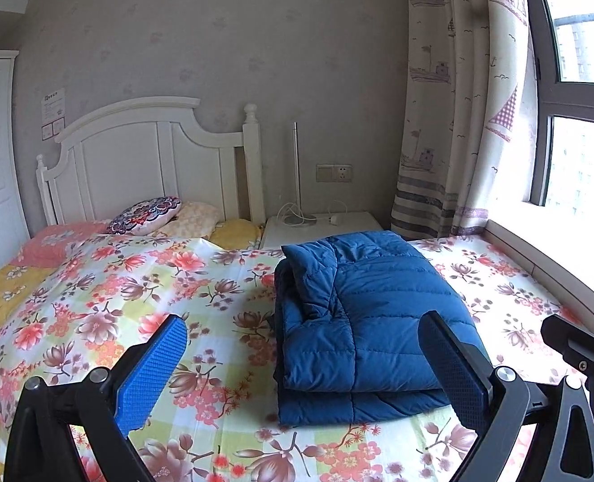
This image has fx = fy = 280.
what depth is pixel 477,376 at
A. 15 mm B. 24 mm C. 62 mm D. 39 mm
C
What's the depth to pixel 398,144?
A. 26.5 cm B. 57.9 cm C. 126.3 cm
C
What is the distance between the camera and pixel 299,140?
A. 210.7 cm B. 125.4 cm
B
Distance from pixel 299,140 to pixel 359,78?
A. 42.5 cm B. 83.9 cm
A
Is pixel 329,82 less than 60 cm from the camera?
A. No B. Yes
A
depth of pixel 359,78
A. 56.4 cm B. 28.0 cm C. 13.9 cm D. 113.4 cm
D
